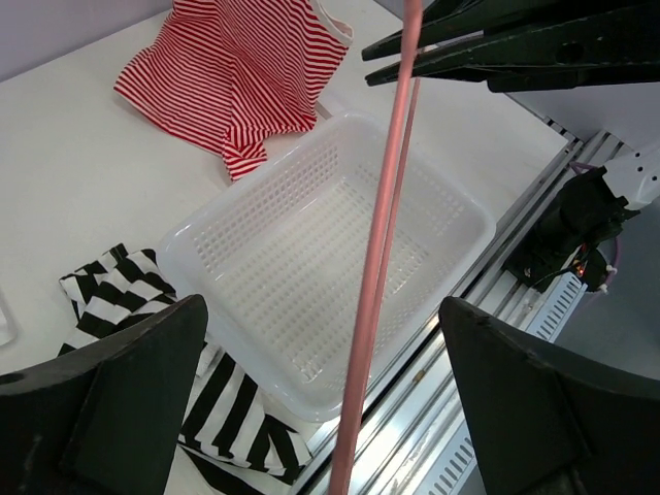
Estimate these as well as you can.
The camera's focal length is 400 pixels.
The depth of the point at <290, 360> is 49.6cm.
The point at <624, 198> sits 48.5cm from the camera.
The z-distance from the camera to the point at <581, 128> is 79.5cm.
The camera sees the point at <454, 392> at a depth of 51.0cm.
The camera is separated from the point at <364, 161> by 59.8cm.
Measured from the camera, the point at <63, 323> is 47.7cm away.
